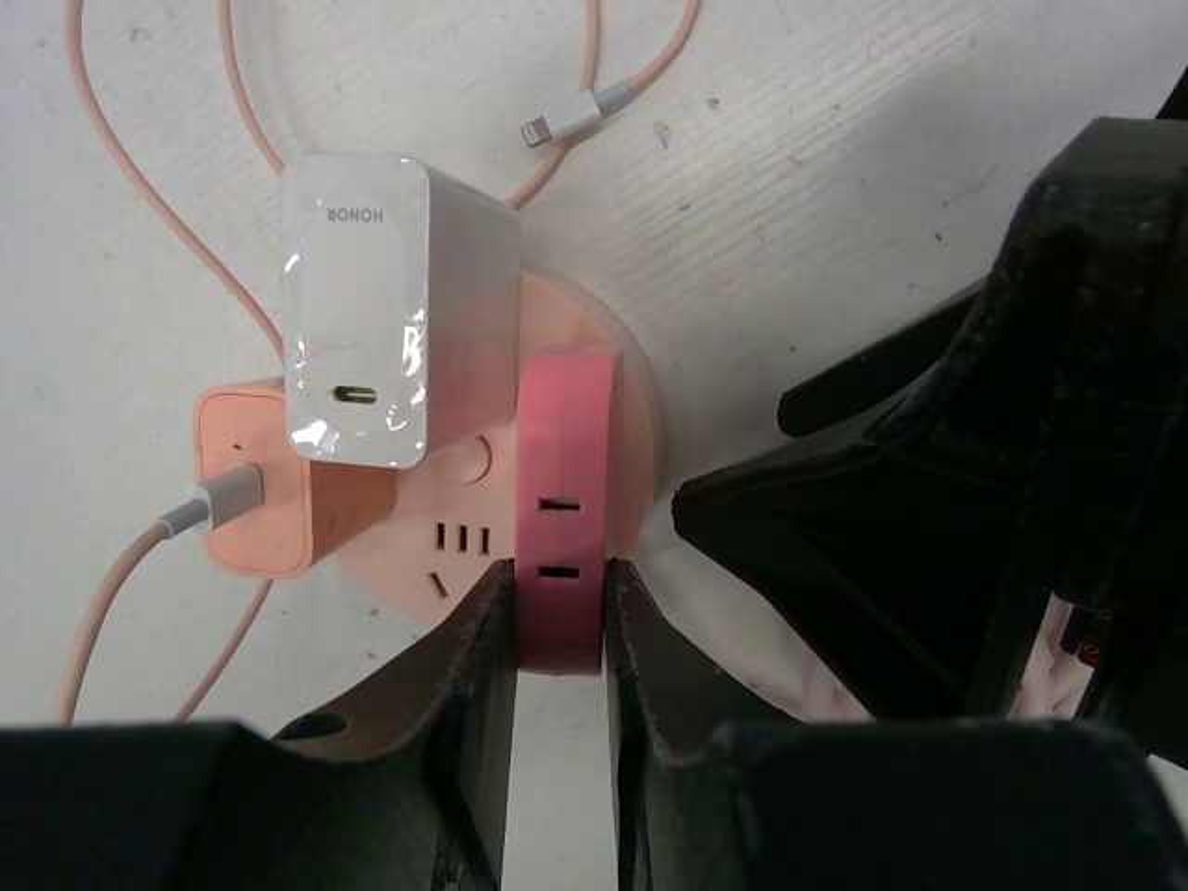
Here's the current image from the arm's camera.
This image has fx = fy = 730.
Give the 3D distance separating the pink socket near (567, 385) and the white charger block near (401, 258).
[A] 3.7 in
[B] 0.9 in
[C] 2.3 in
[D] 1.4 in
[D]
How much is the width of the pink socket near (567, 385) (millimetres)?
16 mm.
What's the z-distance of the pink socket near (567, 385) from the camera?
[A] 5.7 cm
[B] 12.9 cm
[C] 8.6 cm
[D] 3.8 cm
[B]
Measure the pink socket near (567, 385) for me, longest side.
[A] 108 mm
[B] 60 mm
[B]
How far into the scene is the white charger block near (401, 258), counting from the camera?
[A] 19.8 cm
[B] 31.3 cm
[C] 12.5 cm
[C]
